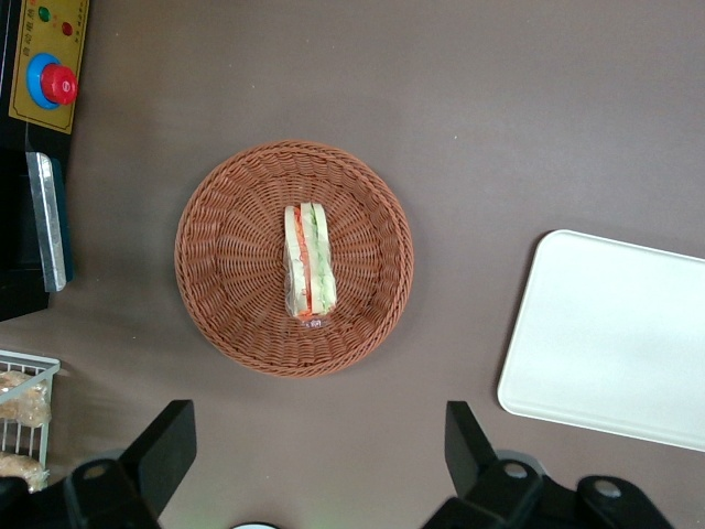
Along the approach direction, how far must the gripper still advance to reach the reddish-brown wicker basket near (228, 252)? 409 millimeters
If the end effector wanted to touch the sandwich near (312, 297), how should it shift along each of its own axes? Left 33 millimeters, down 27 millimeters, forward 301 millimeters
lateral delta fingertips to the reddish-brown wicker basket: Left 153 millimeters
